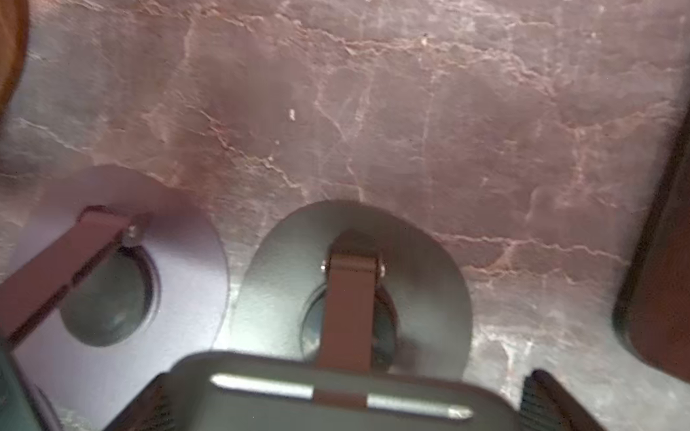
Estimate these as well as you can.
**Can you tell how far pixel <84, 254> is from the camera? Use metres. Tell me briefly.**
Somewhere near 0.138 meters.

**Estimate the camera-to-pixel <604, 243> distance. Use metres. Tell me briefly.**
I'd say 0.155 meters.

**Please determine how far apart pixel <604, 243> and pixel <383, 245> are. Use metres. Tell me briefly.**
Around 0.076 meters.

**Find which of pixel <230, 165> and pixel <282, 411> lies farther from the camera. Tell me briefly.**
Pixel <230, 165> is the farther one.

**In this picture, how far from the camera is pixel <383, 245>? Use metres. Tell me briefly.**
Somewhere near 0.161 meters.

